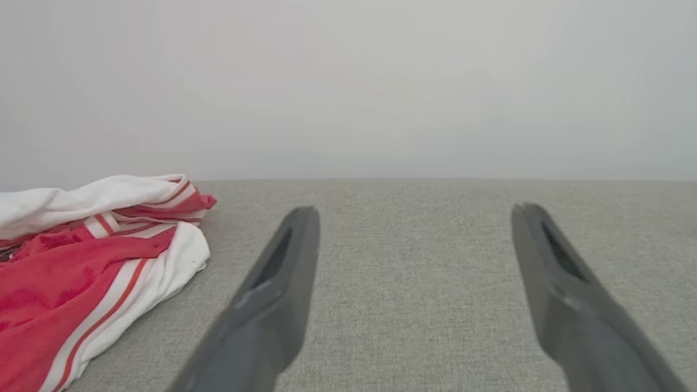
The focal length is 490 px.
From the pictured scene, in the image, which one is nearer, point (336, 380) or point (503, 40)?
point (336, 380)

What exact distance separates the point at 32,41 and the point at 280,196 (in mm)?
378

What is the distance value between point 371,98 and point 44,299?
0.40 m

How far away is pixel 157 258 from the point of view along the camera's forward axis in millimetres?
356

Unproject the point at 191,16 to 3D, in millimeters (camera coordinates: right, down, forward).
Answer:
(-181, -208, 567)

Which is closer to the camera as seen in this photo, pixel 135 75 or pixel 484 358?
pixel 484 358

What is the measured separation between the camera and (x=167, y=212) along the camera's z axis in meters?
0.38

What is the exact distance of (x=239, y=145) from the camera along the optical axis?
0.65 m

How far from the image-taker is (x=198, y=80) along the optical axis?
60.5 centimetres

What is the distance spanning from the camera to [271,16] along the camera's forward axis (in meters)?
0.56

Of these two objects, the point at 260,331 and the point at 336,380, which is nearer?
the point at 260,331

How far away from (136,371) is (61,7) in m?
0.46

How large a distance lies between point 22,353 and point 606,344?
0.31 meters

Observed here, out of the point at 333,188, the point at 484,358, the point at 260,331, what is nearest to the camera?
the point at 260,331

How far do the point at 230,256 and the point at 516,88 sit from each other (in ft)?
1.30

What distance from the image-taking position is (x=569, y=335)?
2.87 inches

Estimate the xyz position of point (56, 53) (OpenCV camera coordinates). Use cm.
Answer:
(-34.5, -17.0, 60.2)

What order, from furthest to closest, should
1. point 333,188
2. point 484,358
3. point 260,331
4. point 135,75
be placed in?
point 135,75 → point 333,188 → point 484,358 → point 260,331

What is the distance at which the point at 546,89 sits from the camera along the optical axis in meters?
0.58

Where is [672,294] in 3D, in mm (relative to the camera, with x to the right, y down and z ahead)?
(217, 68, 304)

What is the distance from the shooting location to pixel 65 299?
1.007 feet

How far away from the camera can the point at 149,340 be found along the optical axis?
331 millimetres
